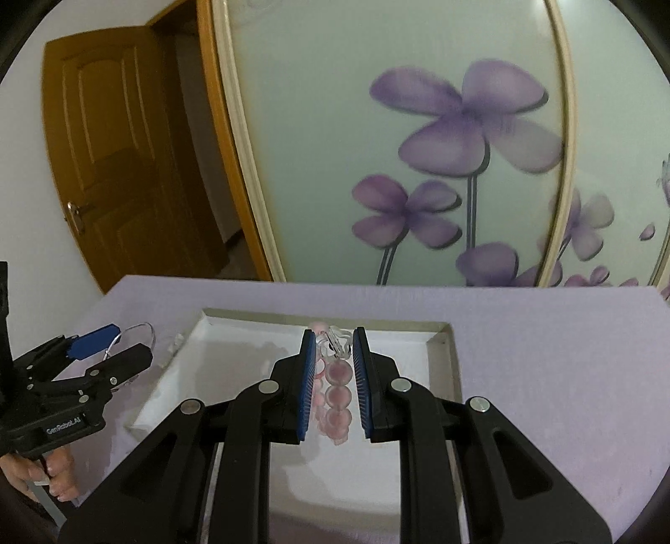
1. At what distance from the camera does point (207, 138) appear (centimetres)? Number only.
168.8
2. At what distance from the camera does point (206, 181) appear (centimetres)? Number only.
172.5
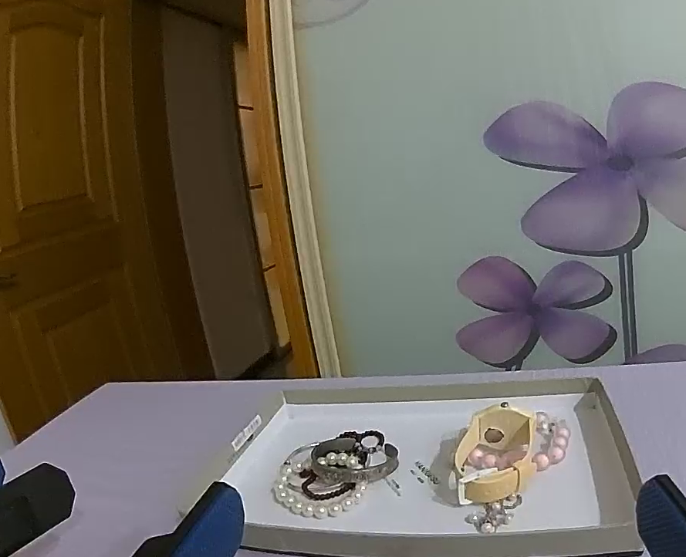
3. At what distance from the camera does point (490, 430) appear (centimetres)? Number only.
31.8
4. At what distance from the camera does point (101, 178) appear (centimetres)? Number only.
154.1
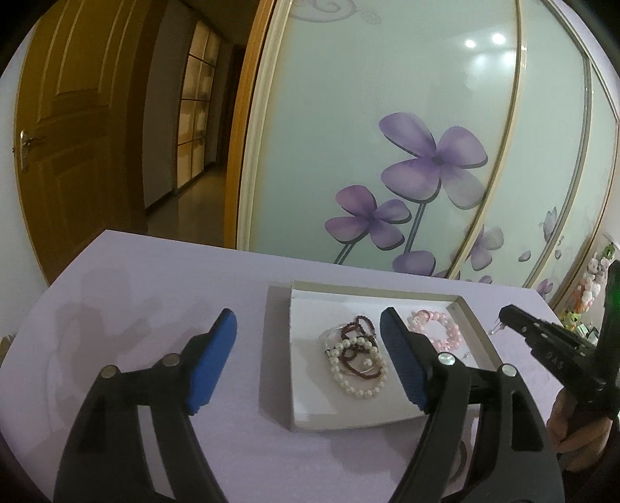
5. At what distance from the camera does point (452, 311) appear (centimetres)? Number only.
34.4
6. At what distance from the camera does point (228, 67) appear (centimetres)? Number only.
243.1
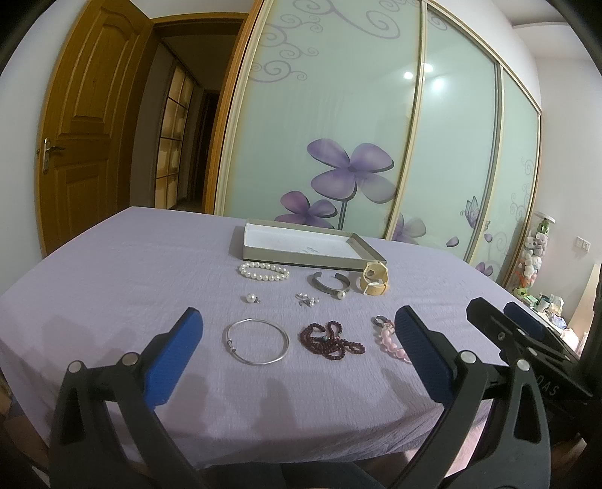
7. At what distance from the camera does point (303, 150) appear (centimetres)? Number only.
91.3
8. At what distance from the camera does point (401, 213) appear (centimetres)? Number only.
112.6
